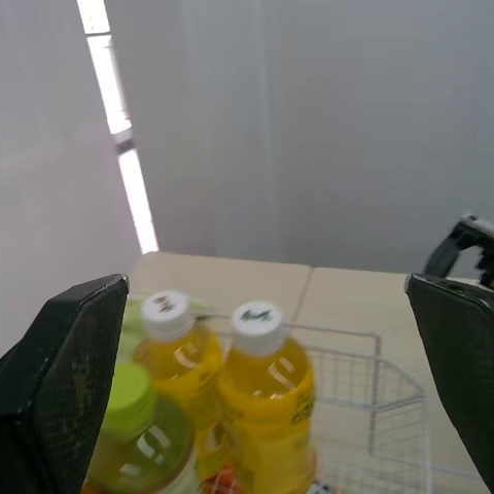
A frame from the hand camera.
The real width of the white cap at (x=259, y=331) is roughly 2.9 centimetres.
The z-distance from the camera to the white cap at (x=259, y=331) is 22.4 centimetres.
